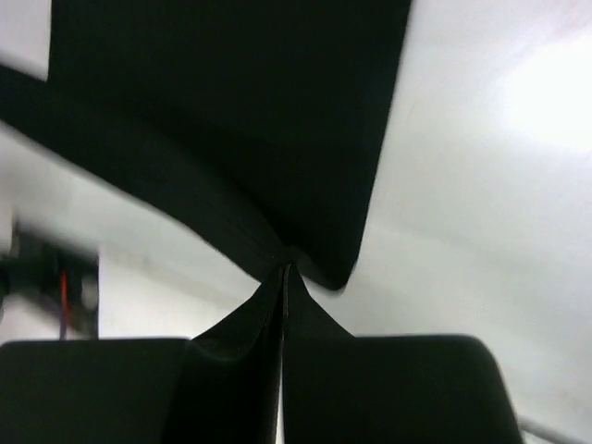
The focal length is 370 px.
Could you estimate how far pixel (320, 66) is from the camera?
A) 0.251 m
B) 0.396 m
A

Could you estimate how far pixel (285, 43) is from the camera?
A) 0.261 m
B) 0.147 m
A

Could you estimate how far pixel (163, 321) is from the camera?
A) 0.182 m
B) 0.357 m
B

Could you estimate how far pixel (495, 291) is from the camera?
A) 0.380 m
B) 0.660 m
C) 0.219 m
C

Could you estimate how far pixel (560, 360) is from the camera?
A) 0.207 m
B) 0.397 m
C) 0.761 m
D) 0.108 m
A

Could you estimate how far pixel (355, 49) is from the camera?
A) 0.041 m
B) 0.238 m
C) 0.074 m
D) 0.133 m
B

